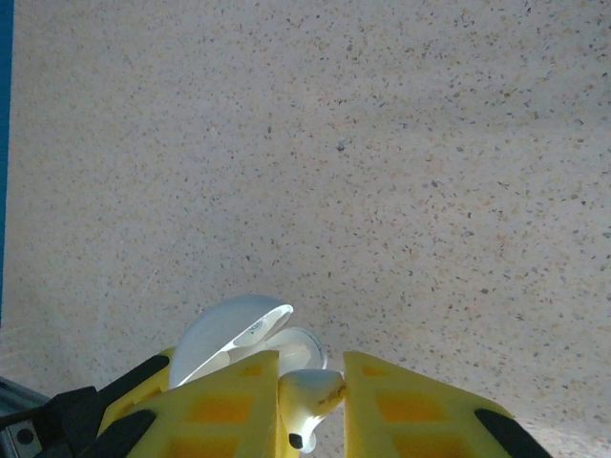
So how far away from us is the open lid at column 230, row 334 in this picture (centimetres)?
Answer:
11.5 cm
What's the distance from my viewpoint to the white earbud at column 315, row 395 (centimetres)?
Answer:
8.4 cm
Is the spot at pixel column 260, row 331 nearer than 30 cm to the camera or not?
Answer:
yes
